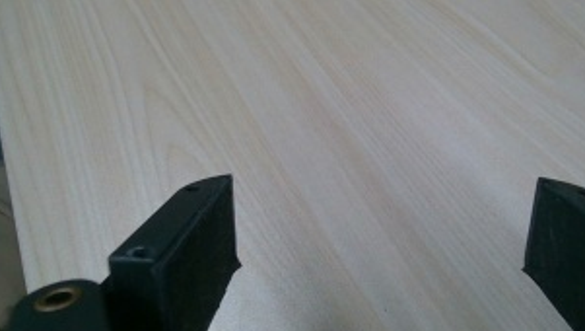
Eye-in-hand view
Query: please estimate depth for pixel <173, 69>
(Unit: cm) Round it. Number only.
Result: 22
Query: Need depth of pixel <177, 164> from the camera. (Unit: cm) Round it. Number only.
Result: 19
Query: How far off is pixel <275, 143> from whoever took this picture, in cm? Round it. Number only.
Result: 18
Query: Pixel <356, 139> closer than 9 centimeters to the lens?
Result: no
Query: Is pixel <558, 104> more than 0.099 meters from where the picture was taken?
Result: yes
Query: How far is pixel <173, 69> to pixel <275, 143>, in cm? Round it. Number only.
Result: 7
